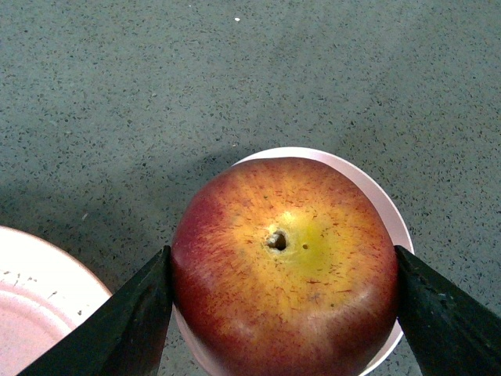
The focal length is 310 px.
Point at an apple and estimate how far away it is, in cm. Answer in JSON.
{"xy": [286, 266], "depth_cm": 8.0}
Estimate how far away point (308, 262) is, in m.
0.080
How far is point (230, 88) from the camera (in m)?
0.243
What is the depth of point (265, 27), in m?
0.277
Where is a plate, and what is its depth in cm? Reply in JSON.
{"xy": [49, 293], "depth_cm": 16.4}
